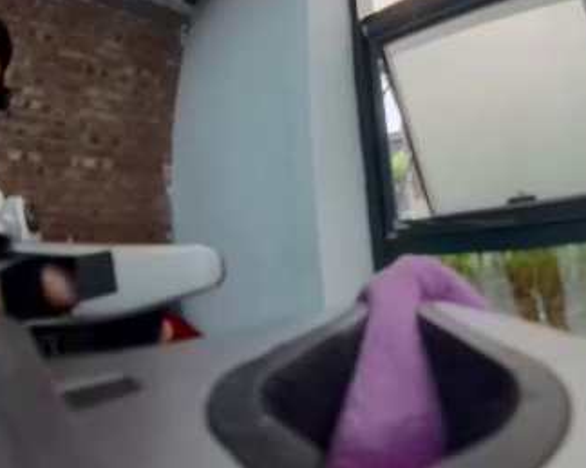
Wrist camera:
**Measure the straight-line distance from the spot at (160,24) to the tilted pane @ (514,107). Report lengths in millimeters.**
Estimated: 1936mm.

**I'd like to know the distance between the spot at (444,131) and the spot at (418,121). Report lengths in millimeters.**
~111mm

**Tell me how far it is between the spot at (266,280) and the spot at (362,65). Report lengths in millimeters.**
It comes to 788mm.

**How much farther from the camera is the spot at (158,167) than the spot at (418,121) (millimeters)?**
It's 557mm farther away.

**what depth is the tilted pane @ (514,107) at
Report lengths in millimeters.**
Approximately 647mm.

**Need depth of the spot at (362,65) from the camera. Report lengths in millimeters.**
Roughly 815mm from the viewpoint.

